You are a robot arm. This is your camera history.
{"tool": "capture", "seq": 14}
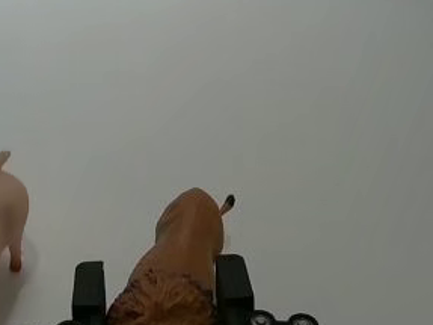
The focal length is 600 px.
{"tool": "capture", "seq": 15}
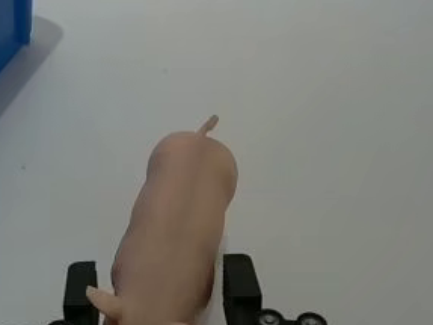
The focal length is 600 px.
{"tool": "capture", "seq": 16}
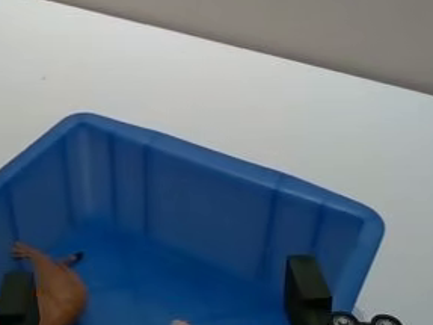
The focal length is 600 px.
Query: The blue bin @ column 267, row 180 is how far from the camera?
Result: 305 mm
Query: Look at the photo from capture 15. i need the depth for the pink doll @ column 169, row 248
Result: 170 mm
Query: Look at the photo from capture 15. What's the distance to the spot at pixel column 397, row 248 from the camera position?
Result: 249 mm
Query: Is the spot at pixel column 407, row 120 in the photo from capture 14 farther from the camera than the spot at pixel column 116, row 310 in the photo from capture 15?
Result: Yes
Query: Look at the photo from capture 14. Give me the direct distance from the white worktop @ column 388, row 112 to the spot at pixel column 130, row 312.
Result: 265 mm
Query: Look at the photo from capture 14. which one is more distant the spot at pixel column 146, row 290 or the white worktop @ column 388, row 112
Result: The white worktop @ column 388, row 112
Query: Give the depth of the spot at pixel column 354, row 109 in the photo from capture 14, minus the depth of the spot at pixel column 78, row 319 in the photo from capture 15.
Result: 220 mm
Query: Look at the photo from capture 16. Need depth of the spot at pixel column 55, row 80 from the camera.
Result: 505 mm
